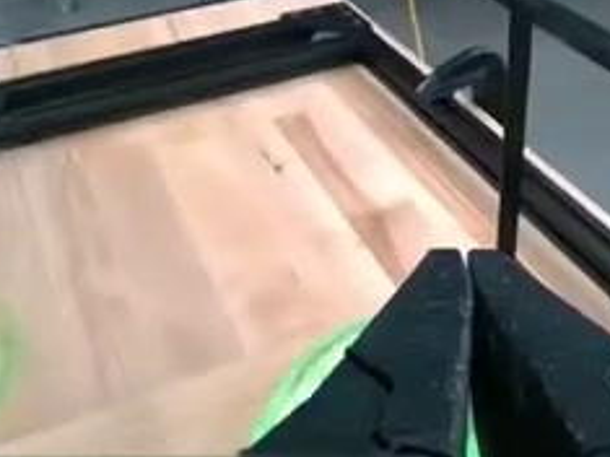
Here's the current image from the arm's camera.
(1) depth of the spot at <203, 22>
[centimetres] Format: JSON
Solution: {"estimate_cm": 74.3}
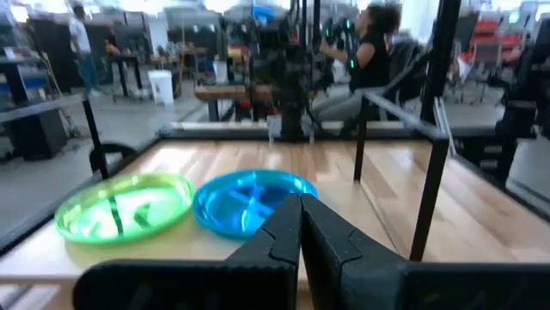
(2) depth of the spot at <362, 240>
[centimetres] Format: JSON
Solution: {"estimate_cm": 6.7}
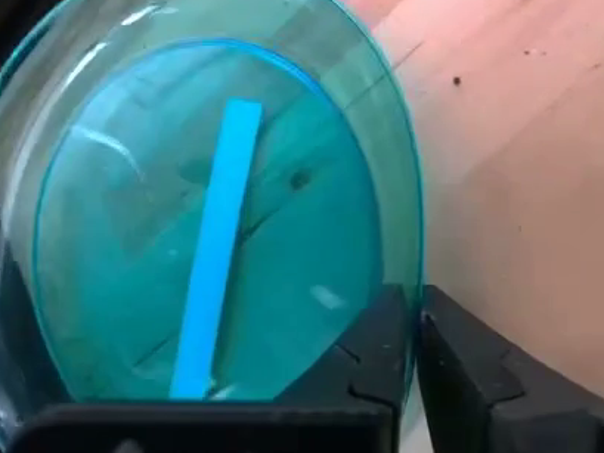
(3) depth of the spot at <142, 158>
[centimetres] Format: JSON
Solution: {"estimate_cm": 14.8}
